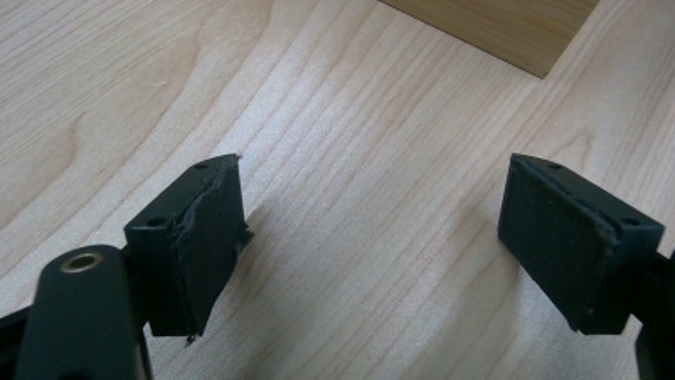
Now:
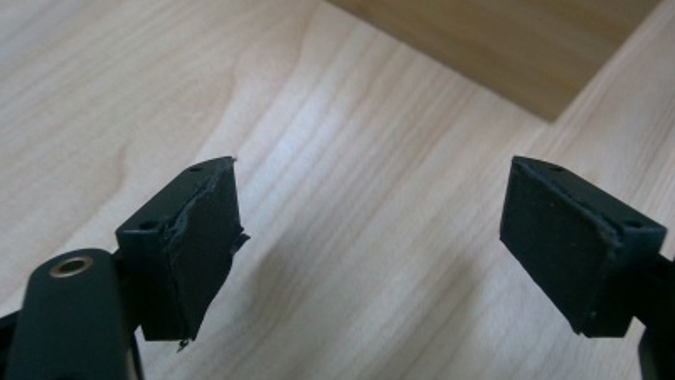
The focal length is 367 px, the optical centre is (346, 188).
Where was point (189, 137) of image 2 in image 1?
[149, 106]
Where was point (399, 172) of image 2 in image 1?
[379, 134]
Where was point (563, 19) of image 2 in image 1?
out of view
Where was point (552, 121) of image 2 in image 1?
[543, 77]
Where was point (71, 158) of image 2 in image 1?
[18, 133]
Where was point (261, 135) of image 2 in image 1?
[228, 101]
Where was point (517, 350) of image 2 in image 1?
[512, 319]
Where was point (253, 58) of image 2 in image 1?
[219, 22]
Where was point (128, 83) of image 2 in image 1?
[83, 53]
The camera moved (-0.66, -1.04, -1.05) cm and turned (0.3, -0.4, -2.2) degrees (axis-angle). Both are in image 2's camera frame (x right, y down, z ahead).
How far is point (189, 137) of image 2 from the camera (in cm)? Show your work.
Same point in image 1: (149, 106)
Lens distortion: small
With the camera's turn undone = (149, 106) rotated by (-0.3, 0.4, 2.2) degrees = (156, 101)
Disparity in y = 101 − 137 = -36 px
Pixels from centre = 101 − 188 = -87 px
Depth = (focal length × move down − pixels from centre × move ahead) / disparity = (367 × (-1.04) − (-87) × (-1.05)) / (-36) = (-381.68 − 91.35) / (-36) = -473.03 / (-36) = 13.1 cm
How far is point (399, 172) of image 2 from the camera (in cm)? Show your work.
Same point in image 1: (379, 134)
Lens distortion: small
With the camera's turn undone = (379, 134) rotated by (-0.3, 0.4, 2.2) degrees = (384, 137)
Disparity in y = 137 − 172 = -35 px
Pixels from centre = 137 − 188 = -51 px
Depth = (focal length × move down − pixels from centre × move ahead) / disparity = (367 × (-1.04) − (-51) × (-1.05)) / (-35) = (-381.68 − 53.55) / (-35) = -435.23 / (-35) = 12.4 cm
